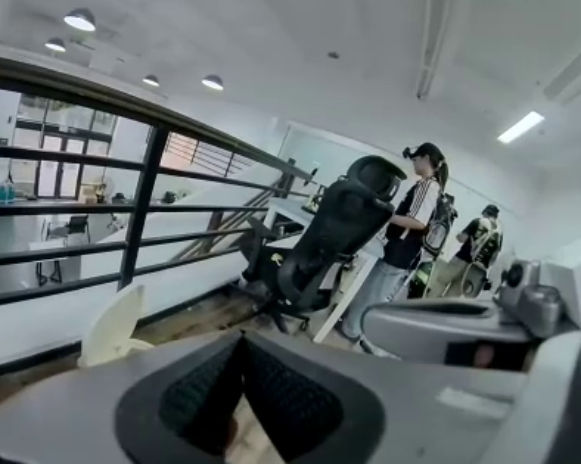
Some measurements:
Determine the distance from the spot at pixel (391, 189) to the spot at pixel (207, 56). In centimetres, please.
Approximately 591 cm
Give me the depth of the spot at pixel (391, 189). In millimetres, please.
Approximately 989 mm
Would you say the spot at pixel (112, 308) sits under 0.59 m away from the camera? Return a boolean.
True
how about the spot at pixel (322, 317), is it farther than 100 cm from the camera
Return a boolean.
True
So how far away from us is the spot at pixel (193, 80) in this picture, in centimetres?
Approximately 491 cm
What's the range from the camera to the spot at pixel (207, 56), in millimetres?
Approximately 4367 mm
